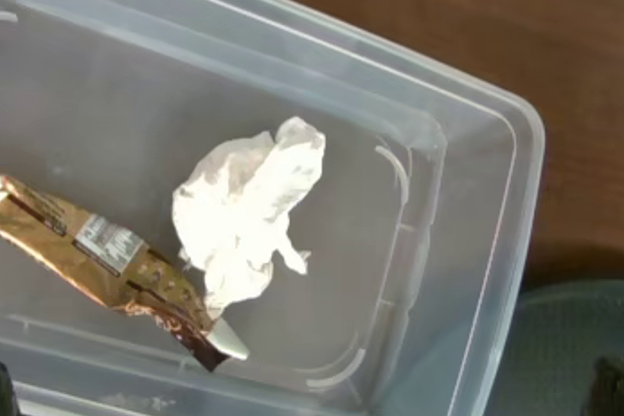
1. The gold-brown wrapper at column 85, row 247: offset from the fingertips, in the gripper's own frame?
11.1 cm to the left, 8.6 cm down and 18.1 cm forward
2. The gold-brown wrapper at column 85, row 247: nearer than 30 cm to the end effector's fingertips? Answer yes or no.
yes
